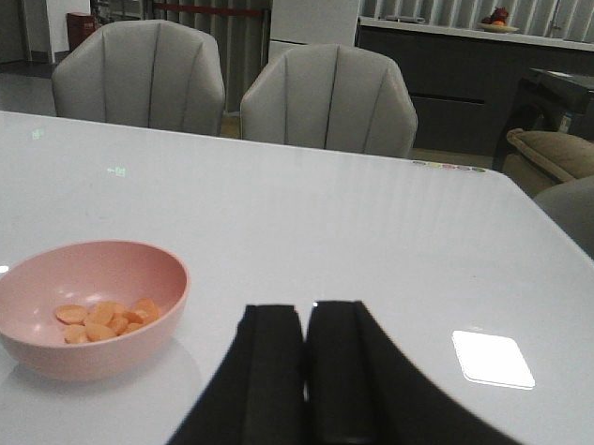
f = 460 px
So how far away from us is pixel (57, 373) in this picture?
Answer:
0.291 m
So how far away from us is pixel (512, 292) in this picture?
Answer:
0.497 m
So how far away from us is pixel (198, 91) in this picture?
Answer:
1.219 m
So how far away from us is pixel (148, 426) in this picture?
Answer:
0.304 m
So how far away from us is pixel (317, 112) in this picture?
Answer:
1.245 m
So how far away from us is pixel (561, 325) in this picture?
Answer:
0.452 m
